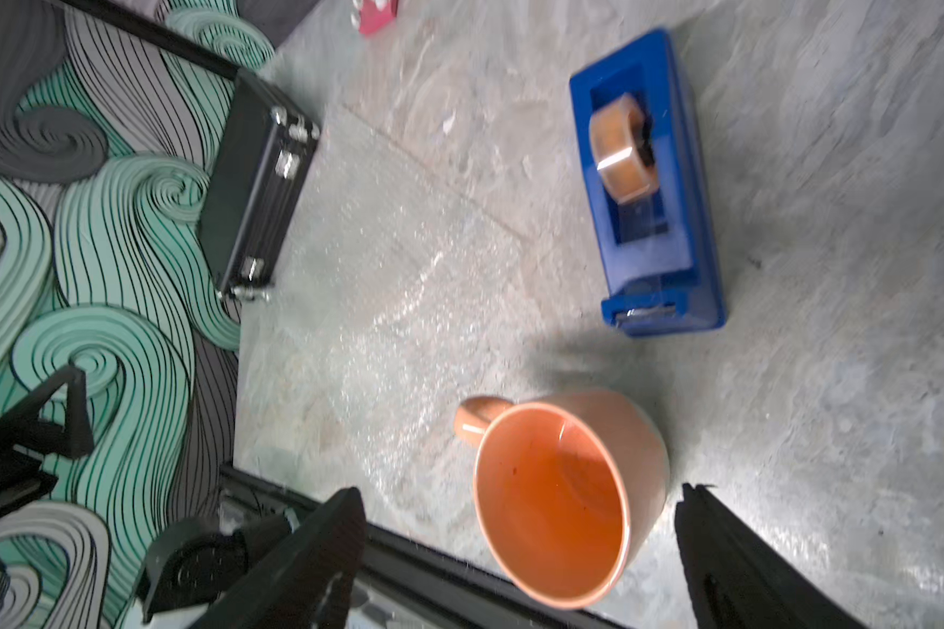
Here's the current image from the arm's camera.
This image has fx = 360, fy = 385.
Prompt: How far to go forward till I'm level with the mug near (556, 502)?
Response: The mug near (556, 502): 3.9 inches.

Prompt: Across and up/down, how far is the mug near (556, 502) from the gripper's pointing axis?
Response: In the gripper's own frame, pointing the fingers straight at the mug near (556, 502) calls for a shift of 1.2 inches to the right and 5.1 inches down.

